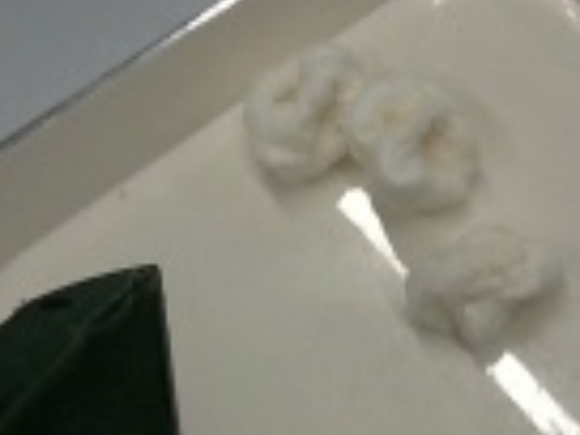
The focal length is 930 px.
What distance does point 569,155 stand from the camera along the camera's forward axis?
0.537ft

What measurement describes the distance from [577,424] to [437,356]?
1.02 inches

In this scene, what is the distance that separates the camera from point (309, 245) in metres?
0.168

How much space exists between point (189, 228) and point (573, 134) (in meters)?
0.072

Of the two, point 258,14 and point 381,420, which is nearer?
point 381,420

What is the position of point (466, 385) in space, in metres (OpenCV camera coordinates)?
(0.029, 0.028, 0.149)

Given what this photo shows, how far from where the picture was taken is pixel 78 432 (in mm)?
81

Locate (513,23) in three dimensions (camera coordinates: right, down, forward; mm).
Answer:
(44, -39, 180)

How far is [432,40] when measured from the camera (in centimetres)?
18.3

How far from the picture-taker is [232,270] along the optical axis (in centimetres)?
17.0

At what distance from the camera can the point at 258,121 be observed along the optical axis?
0.550 feet

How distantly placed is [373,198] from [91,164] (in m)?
0.051

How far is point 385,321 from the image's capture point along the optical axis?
15.8 cm

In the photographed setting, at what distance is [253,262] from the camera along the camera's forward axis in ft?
0.556

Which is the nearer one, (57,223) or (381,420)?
(381,420)

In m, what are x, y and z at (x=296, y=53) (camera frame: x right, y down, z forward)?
(0.002, -0.032, 0.188)

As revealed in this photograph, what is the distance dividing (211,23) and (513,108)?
58 millimetres

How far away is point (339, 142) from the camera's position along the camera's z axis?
16.7cm

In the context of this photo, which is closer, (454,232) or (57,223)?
(454,232)
